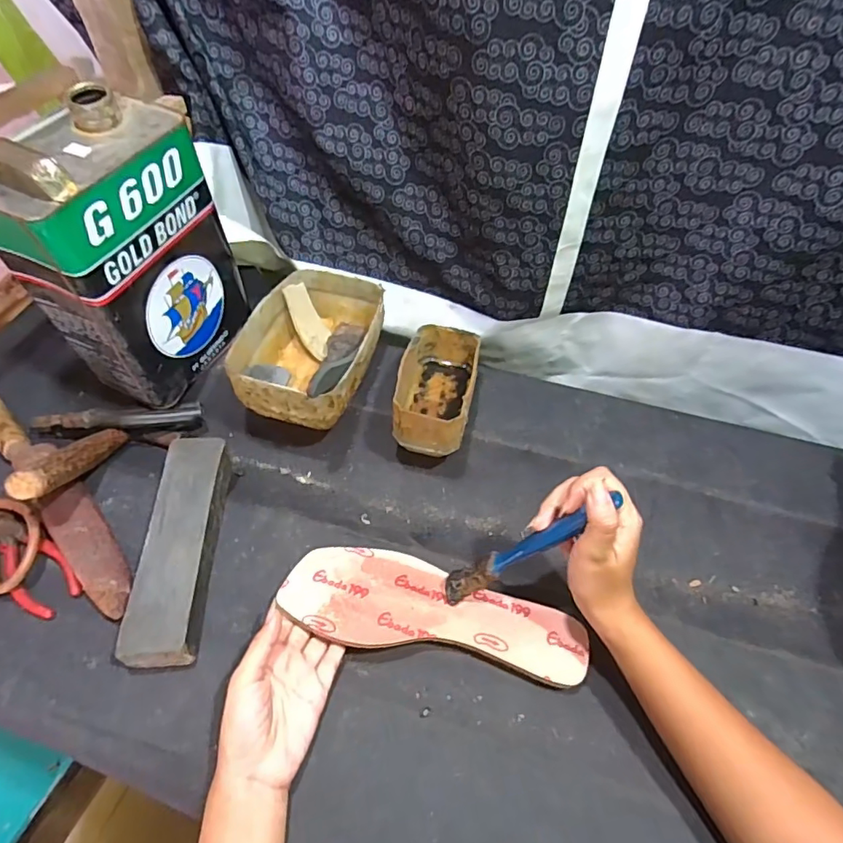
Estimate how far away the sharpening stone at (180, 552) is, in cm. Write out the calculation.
Edge pixels: (198, 438), (151, 668)
True size ≈ 20.2 cm
Size in the image = sqrt((198 - 151)^2 + (668 - 438)^2) = 235 px
Focal length ≈ 520 px
Depth = focal length * true size / size in the image = 520 * 20.2 / 235 = 44.7 cm
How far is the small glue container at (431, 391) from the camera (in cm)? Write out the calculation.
Edge pixels: (448, 327), (420, 454)
True size ≈ 13.5 cm
Size in the image = sqrt((448 - 420)^2 + (454 - 327)^2) = 130 px
Depth = focal length * true size / size in the image = 520 * 13.5 / 130 = 54.0 cm
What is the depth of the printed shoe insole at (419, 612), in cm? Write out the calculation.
Edge pixels: (281, 583), (590, 643)
True size ≈ 25.5 cm
Size in the image = sqrt((590 - 281)^2 + (643 - 583)^2) = 315 px
Depth = focal length * true size / size in the image = 520 * 25.5 / 315 = 42.1 cm
